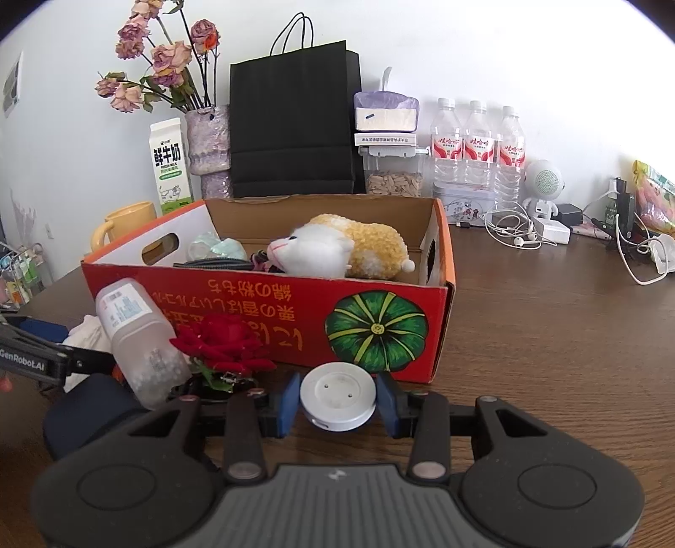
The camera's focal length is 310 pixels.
| the surface at (190, 333) ↔ the surface at (551, 224) distance (inches) | 21 |
| the surface at (190, 333) distance to camera (inches) | 6 |
| real distance the surface at (520, 253) to the surface at (300, 263) (inches) | 13 |
| est. distance the surface at (460, 345) to the surface at (545, 114) (inches) | 22 |
